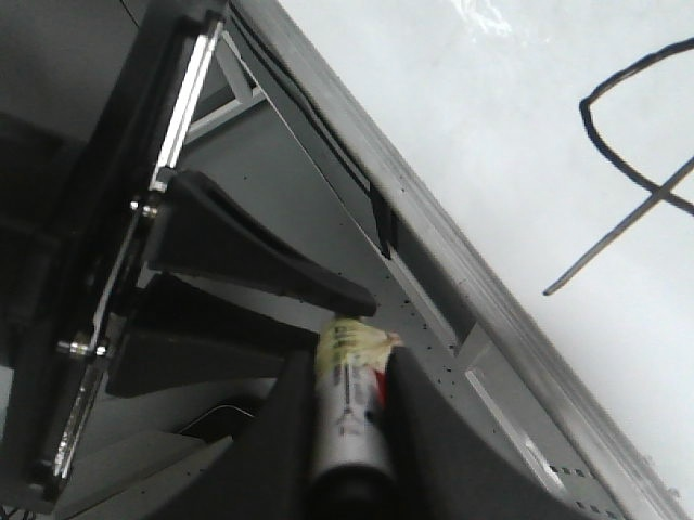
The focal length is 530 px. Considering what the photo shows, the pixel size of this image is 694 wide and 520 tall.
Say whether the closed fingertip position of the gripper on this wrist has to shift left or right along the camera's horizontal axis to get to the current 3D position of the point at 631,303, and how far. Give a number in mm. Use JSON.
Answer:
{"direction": "right", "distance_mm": 103}

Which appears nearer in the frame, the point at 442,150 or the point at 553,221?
the point at 553,221

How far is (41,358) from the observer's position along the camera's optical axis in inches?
5.42

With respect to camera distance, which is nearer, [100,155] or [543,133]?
[100,155]

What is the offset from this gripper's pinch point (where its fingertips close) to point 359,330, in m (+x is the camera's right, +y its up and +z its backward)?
(0.001, 0.010, -0.023)

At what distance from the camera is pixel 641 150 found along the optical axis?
0.191m

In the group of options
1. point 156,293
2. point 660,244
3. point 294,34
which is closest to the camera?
point 156,293

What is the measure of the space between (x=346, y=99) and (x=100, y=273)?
0.168 metres

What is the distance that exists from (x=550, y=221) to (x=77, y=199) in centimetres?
16.9

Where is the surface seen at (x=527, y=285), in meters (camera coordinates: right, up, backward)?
(0.074, -0.015, -0.223)

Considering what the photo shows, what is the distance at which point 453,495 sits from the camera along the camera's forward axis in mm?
64

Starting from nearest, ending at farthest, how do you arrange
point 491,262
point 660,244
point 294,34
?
point 660,244, point 491,262, point 294,34

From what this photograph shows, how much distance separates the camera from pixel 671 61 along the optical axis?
18.2 cm

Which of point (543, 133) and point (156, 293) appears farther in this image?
point (543, 133)

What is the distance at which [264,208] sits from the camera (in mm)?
1252

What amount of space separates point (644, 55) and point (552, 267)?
8.3 cm

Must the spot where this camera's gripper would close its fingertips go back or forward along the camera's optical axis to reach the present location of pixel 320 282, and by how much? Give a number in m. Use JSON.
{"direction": "forward", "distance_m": 0.039}

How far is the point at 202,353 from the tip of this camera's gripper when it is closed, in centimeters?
5.3

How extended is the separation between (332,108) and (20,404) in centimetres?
19.3

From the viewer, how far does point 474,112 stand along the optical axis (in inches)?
9.01

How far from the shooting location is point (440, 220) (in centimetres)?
24.6

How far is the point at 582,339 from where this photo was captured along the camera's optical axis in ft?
0.694

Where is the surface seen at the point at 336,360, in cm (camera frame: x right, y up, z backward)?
(-0.3, -2.5, -12.1)

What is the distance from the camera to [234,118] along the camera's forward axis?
133.4cm

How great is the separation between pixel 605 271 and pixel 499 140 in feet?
0.221

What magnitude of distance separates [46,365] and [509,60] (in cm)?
19.5

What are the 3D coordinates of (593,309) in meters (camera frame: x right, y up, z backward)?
(0.094, -0.023, -0.207)
